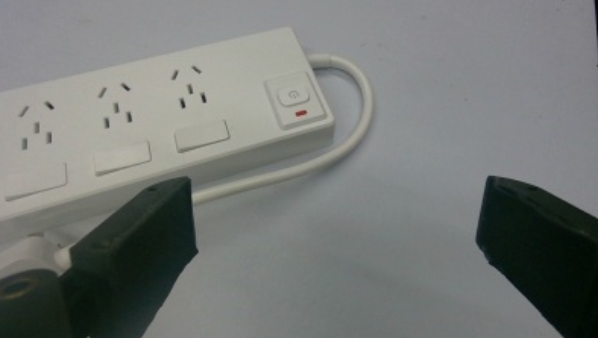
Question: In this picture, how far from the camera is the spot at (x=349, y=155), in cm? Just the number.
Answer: 21.0

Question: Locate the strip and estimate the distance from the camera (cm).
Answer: (x=135, y=141), 18.6 cm

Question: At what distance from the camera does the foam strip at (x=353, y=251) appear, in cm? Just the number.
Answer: no foam strip in this image

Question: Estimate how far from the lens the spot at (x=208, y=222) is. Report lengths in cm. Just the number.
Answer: 19.0

